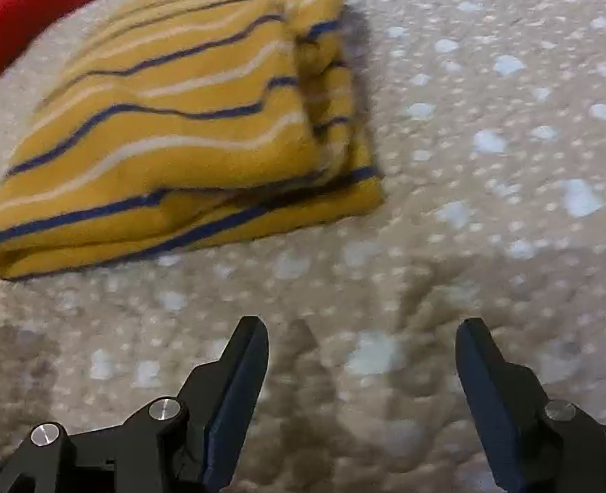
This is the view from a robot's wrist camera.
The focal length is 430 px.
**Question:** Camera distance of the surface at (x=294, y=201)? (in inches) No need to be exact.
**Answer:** 6 in.

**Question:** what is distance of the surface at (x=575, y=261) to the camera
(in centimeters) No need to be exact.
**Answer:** 13 cm.

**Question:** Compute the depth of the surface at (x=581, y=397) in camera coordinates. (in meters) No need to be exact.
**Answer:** 0.11 m.

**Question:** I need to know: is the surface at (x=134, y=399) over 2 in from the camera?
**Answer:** Yes.

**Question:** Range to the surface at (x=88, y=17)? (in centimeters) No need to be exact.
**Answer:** 57 cm.

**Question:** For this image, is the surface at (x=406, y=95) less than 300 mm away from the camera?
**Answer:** Yes.

